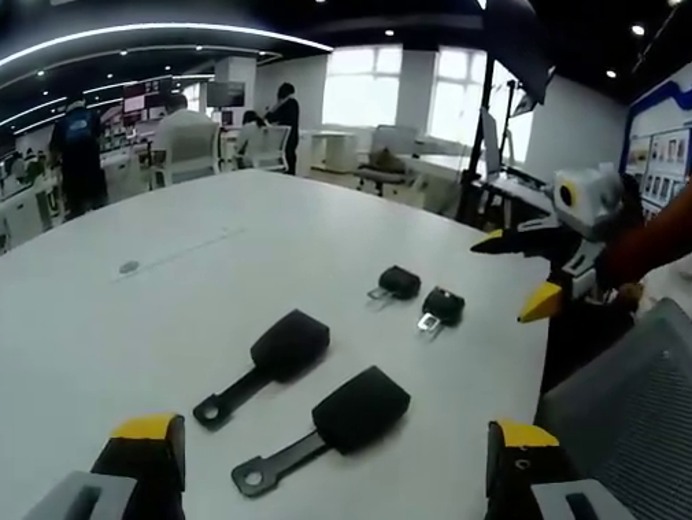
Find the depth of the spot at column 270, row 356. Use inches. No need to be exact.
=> Around 10 inches
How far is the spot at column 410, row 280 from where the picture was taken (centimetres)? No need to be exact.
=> Around 41 centimetres
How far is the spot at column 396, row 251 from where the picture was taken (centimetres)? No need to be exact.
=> Around 54 centimetres
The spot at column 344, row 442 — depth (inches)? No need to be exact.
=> Around 8 inches
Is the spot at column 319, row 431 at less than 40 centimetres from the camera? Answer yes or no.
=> Yes
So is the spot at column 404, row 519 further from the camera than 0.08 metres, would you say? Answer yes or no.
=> Yes
